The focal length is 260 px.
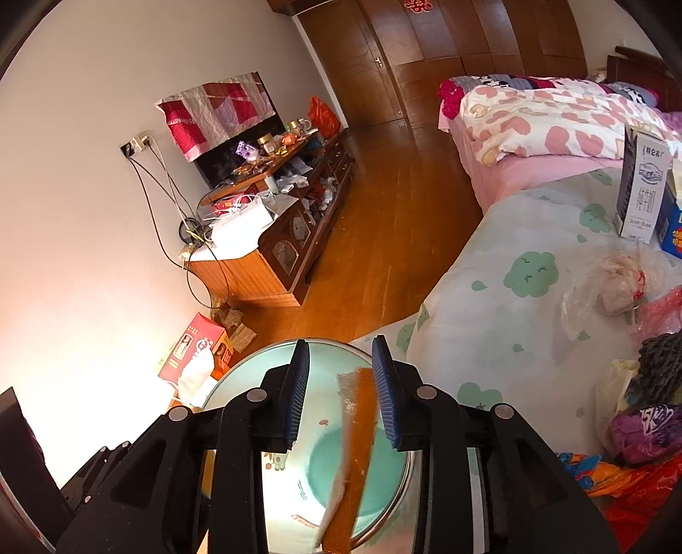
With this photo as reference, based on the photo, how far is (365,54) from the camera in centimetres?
254.2

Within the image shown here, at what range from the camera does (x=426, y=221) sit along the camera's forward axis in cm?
132.1

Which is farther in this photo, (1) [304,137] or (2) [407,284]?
(1) [304,137]

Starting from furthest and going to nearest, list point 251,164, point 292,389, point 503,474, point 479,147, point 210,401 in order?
point 251,164 → point 479,147 → point 210,401 → point 292,389 → point 503,474

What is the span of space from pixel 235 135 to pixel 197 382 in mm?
1246

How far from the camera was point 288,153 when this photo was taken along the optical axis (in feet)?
3.856

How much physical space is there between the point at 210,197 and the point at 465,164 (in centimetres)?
144.2

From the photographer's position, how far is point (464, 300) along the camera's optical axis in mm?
205

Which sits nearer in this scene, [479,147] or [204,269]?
[479,147]

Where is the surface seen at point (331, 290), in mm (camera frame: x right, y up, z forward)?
(-28, -48, 1202)

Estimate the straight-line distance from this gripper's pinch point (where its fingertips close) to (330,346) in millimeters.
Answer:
116

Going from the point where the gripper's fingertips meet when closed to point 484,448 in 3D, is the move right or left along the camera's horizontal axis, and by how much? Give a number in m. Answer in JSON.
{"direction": "right", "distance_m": 0.046}

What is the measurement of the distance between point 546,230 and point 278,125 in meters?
1.857

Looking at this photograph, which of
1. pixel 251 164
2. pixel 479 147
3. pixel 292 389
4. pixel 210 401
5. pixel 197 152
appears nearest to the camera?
pixel 292 389

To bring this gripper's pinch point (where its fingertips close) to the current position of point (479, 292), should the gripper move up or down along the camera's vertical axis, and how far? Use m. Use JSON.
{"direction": "up", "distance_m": 0.026}

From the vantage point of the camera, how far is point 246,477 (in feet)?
0.154

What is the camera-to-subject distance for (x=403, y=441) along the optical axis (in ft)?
0.219

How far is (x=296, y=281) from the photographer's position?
118.7cm

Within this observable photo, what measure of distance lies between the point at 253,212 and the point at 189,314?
2.069 feet

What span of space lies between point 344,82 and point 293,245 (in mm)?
3155

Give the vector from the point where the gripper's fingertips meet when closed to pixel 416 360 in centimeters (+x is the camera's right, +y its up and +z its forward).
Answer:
(6.6, -3.2, 7.9)

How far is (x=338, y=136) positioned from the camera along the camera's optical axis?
1803 millimetres

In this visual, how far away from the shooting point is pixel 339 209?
172.3 centimetres

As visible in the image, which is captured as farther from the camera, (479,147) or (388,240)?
(388,240)

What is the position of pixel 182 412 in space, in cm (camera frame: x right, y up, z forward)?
(-5.0, -4.3, 6.7)

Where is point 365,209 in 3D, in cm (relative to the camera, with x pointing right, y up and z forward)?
(18.0, 44.3, 162.4)

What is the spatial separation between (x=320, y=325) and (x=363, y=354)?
865mm
